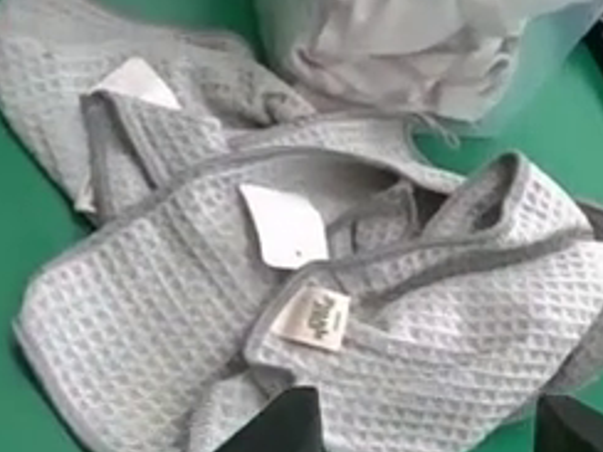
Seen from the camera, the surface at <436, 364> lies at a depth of 34 cm.
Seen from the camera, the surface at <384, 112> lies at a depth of 43 cm.
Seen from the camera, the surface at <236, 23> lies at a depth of 49 cm.
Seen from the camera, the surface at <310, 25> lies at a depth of 40 cm.
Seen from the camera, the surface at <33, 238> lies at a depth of 37 cm.
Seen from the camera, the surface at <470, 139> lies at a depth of 49 cm.
